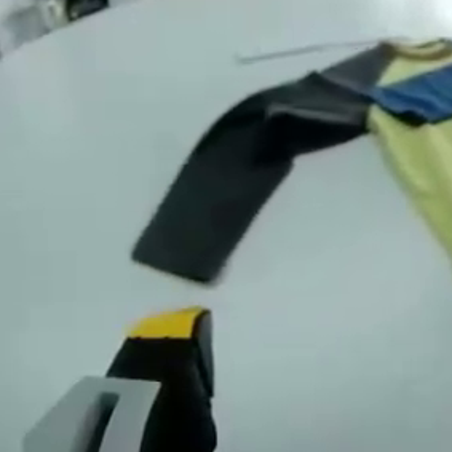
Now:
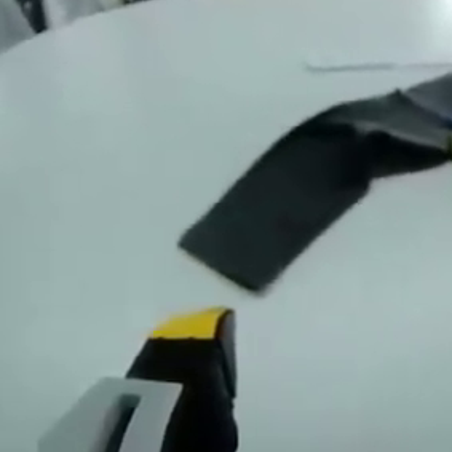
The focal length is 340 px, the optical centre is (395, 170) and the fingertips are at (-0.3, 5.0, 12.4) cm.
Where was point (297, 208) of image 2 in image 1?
[230, 199]
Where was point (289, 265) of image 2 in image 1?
[231, 254]
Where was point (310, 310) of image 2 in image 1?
[250, 295]
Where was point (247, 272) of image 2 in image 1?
[197, 267]
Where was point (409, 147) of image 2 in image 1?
[320, 125]
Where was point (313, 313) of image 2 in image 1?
[253, 297]
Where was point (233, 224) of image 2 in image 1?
[177, 223]
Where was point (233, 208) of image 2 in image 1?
[175, 207]
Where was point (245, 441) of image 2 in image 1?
[219, 439]
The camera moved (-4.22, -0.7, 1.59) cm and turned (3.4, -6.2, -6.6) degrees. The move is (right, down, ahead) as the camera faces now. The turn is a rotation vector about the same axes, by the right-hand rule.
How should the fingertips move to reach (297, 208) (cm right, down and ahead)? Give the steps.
Match in image 1: (230, 199)
Lens distortion: too large to triangulate
Depth ≈ 27.1 cm
Right of the camera ≈ -8.1 cm
Down from the camera ≈ 3.1 cm
Offset = (right, down, depth) − fingertips = (-8.1, 3.1, 27.1) − (-0.3, 5.0, 12.4) = (-7.8, -1.9, 14.7) cm
Between the fingers? no
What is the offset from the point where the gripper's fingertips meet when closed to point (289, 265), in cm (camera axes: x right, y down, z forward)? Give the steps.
Match in image 1: (231, 254)
Lens distortion: too large to triangulate
Depth ≈ 23.2 cm
Right of the camera ≈ -7.7 cm
Down from the camera ≈ 6.9 cm
Offset = (right, down, depth) − fingertips = (-7.7, 6.9, 23.2) − (-0.3, 5.0, 12.4) = (-7.4, 1.9, 10.8) cm
Between the fingers? no
